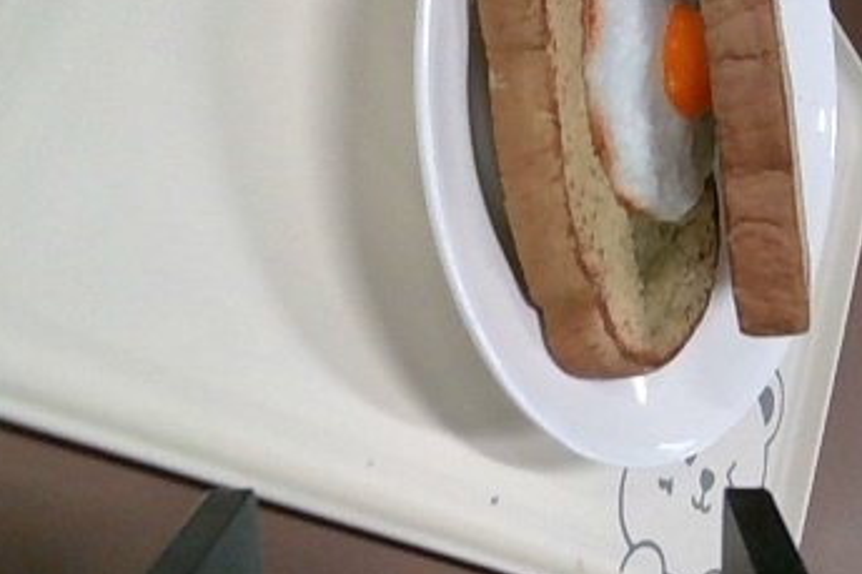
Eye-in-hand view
Relative to where the gripper currently aims, the egg-bearing slice at (625, 249) lies 3.0 cm right and 2.6 cm up.
Along where the gripper points, the separation between its tips and the egg-bearing slice at (625, 249) is 11.2 cm.
